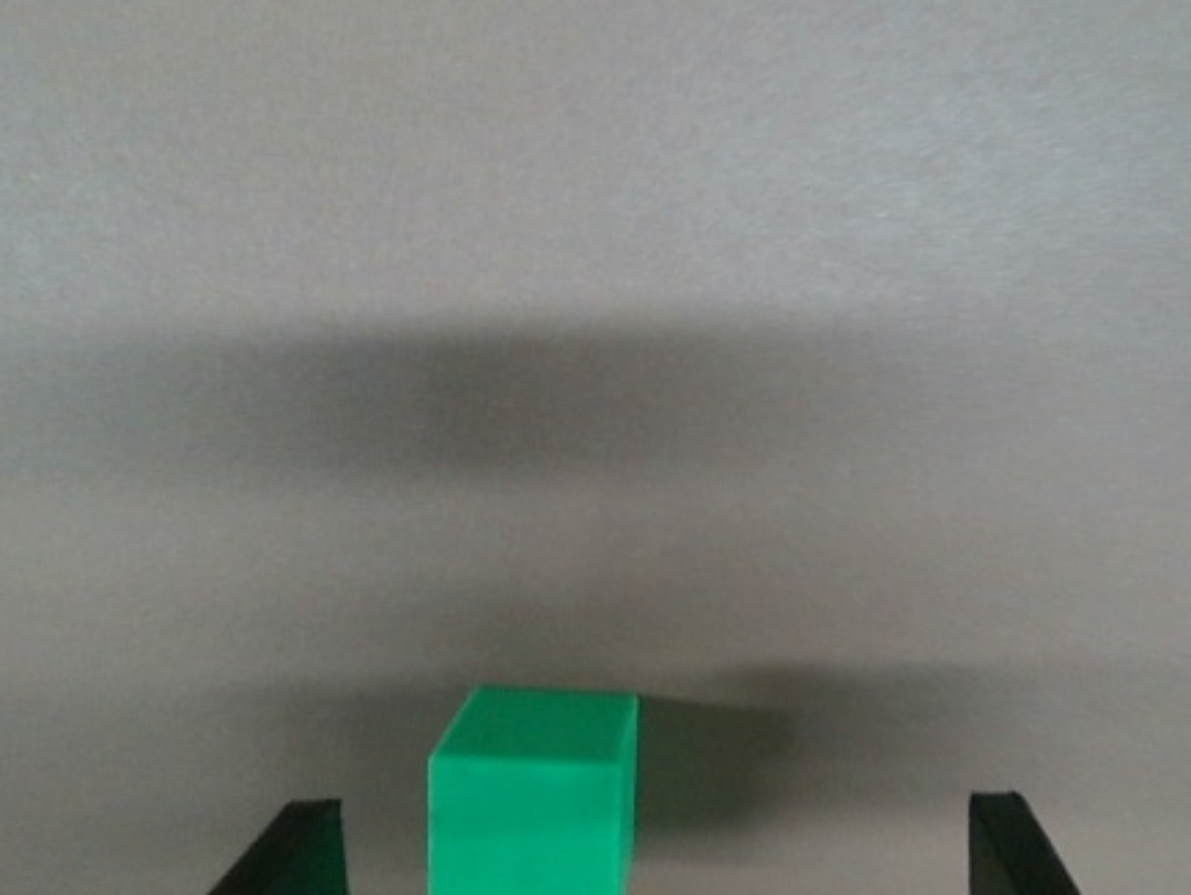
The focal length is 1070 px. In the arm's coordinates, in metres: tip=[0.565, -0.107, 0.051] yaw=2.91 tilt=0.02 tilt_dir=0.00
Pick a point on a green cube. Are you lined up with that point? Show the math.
Green cube: at (536, 767)
Where the gripper would land: (679, 685)
Error right in the image ≈ -0.024 m
Error up in the image ≈ -0.005 m
Image right, in the arm's axes = (cos(yaw), sin(yaw)) = (cos(2.91), sin(2.91)) = (-0.973, 0.230)
Image up, in the arm's axes = (-sin(yaw), cos(yaw)) = (-0.230, -0.973)
Move = error right × image right + error up × image up = -0.024 × (-0.973, 0.230) + (-0.005) × (-0.230, -0.973) = (0.025, -0.001) m
New position = tip + move = (0.565, -0.107) + (0.025, -0.001) = (0.590, -0.108) m
Length of the move = √(0.025² + (-0.001)²) = 0.025 m
Lined up (within 0.02 m)? 0.025 ≥ 0.02, so no
